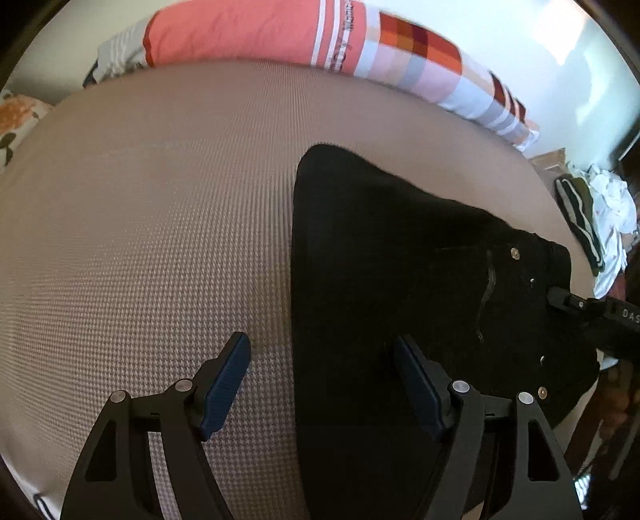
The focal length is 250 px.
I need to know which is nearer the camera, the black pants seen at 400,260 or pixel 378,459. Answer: pixel 378,459
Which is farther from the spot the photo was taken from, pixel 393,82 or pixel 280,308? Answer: pixel 393,82
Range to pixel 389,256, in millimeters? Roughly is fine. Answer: 136mm
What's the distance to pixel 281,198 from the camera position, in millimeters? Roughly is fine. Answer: 172mm
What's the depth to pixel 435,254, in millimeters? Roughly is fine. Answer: 143mm
